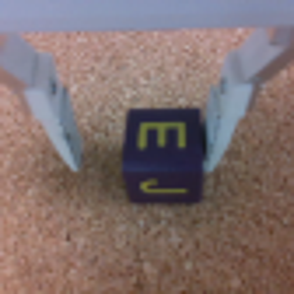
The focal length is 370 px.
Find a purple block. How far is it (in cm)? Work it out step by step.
Location: (162, 155)
Edges: (162, 110), (162, 201)
Span in the image = 201 - 110 = 91 px
Actual span ≈ 4.4 cm
Depth = focal length × actual span / span in the image = 370 × 4.4 / 91 = 17.9 cm
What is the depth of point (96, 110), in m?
0.223
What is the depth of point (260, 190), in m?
0.187
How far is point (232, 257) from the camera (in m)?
0.169
